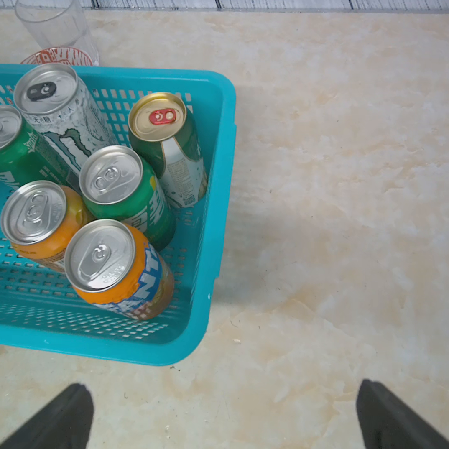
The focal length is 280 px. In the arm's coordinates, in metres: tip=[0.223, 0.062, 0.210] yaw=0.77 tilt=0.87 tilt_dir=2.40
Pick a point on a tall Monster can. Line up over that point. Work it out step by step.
Tall Monster can: pixel (54, 100)
Where the gripper would land: (240, 364)
Error right in the picture ≈ -0.141 m
Error up in the picture ≈ 0.177 m
Picture right, in the arm's axes = (cos(yaw), sin(yaw)) = (cos(0.77), sin(0.77)) = (0.718, 0.696)
Picture up, in the arm's axes = (-sin(yaw), cos(yaw)) = (-0.696, 0.718)
Move = error right · picture right + error up · picture up = -0.141 · (0.718, 0.696) + 0.177 · (-0.696, 0.718) = (-0.224, 0.029) m
Goal = tip + move = (0.223, 0.062) + (-0.224, 0.029) = (-0.001, 0.091) m
Length of the move = √((-0.224)² + 0.029²) = 0.226 m
Lined up before moving (within 0.02 m)? 0.226 ≥ 0.02, so no
